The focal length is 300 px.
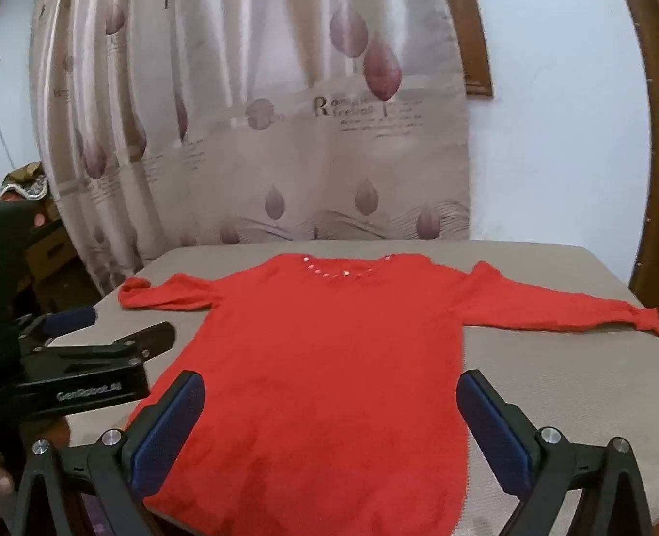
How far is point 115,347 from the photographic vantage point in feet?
0.43

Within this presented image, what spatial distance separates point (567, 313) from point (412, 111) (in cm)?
46.8

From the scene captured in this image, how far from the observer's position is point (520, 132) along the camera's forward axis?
0.49m

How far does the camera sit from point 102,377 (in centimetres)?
10.7

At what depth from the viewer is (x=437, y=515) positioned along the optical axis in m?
0.16

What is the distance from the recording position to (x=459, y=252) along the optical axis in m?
0.56

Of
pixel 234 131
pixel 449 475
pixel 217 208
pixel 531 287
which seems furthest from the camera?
pixel 217 208

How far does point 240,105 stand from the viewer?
59.4 centimetres

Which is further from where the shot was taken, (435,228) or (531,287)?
(435,228)

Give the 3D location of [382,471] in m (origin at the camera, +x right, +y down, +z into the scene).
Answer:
(0.045, 0.169, 0.205)

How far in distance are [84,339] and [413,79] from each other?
0.82 m

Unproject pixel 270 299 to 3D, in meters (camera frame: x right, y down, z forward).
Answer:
(-0.096, 0.051, 0.479)

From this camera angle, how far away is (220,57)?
53.0cm

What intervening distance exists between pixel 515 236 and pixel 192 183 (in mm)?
807

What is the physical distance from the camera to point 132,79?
56.5cm

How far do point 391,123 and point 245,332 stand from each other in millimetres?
477

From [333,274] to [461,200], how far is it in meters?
0.33

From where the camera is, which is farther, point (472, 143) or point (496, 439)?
point (472, 143)

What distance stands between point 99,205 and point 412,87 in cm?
96.6

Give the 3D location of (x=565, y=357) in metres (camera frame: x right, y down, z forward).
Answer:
(0.297, 0.107, 0.274)

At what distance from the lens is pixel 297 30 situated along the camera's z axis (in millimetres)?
479

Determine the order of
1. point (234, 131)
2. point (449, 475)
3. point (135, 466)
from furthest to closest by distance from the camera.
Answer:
point (234, 131)
point (449, 475)
point (135, 466)

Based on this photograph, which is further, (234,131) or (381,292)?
(234,131)
